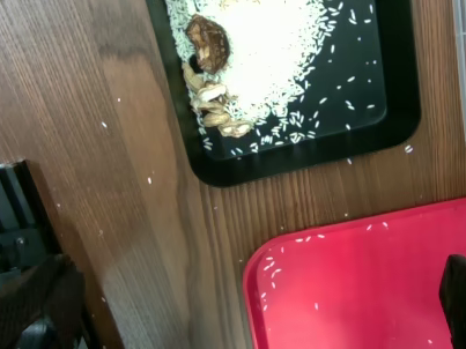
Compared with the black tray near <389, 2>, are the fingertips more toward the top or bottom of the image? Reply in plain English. The fingertips are closer to the bottom edge than the black tray near <389, 2>.
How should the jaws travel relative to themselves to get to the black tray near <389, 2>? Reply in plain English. To touch the black tray near <389, 2>, the robot must shift its gripper 106 millimeters right, 39 millimeters up and 261 millimeters forward.
